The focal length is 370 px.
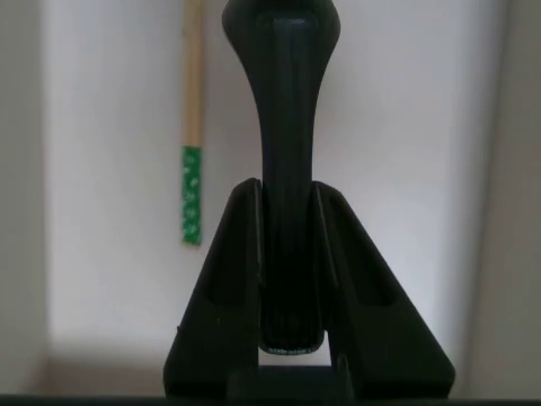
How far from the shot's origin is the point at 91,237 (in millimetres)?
290

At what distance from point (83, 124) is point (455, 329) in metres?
0.33

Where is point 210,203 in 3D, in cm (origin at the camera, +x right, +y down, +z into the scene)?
(-4.7, 0.1, 28.5)

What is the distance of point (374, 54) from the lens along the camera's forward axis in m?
0.27

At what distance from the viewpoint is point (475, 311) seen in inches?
10.93

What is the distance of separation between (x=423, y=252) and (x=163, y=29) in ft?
0.84

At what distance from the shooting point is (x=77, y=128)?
0.27m

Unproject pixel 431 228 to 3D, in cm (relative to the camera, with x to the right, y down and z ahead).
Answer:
(12.1, 1.9, 28.4)

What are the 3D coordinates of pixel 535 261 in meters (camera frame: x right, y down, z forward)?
(0.152, 0.033, 0.216)

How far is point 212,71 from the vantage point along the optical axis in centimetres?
27.1

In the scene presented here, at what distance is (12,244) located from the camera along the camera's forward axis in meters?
0.24

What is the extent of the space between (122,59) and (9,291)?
0.18 metres

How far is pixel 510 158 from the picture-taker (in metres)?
0.24

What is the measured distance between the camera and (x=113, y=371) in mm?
308

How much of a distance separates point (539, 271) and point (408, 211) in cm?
9.1

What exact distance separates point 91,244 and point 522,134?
31.4cm

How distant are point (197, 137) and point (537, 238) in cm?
22.7

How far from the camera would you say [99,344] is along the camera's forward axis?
1.000 feet
